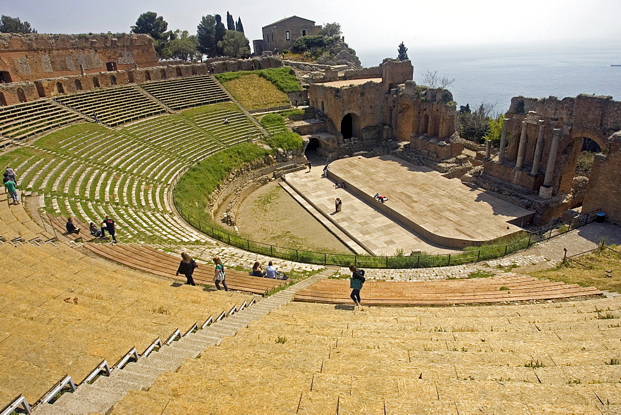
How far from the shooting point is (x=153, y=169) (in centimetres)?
2309

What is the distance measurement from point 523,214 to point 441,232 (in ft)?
16.5

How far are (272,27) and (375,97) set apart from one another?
109 ft

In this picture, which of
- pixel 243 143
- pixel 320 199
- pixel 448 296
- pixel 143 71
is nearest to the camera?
pixel 448 296

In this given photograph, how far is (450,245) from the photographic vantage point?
58.5ft

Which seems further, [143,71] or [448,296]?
[143,71]

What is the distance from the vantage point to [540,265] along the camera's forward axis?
13.6m

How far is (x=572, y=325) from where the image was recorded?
25.3 ft

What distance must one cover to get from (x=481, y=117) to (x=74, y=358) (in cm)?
4570

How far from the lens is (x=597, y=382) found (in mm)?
5371

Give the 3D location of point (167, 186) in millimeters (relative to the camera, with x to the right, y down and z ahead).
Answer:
(-8221, -1230, 21812)

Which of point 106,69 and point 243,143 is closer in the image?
point 243,143

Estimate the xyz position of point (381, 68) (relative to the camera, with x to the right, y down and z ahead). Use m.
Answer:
(7.25, -14.22, 38.75)

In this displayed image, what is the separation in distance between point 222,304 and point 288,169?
827 inches

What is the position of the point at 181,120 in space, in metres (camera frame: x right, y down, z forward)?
(-10.36, -6.97, 30.55)

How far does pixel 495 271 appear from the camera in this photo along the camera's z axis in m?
13.5

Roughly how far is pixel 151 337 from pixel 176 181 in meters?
17.2

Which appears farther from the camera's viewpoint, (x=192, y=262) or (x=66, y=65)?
(x=66, y=65)

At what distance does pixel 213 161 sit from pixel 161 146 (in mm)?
3740

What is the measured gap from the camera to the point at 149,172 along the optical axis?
22.6 meters

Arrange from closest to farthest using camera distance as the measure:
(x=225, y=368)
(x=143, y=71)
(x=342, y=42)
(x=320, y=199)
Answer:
1. (x=225, y=368)
2. (x=320, y=199)
3. (x=143, y=71)
4. (x=342, y=42)

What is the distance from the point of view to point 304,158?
102ft

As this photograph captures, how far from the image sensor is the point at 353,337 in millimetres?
7484
